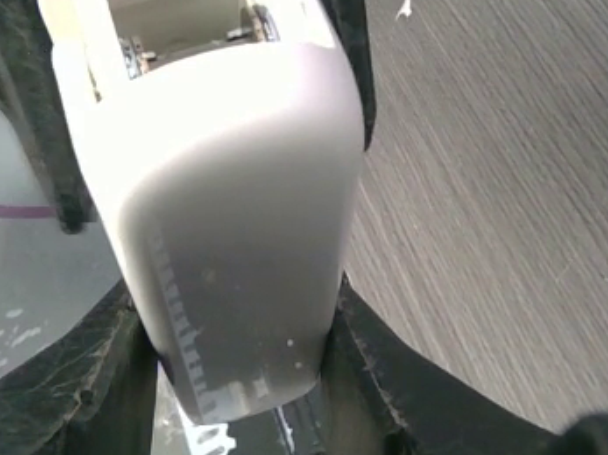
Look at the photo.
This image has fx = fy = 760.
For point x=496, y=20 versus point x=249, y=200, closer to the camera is point x=249, y=200.
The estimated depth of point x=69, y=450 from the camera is 7 centimeters.
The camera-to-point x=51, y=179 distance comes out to 11 centimeters.
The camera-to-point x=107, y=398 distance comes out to 9 centimeters.
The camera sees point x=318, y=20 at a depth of 8 centimeters.
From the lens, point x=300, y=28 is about 7 centimeters away.
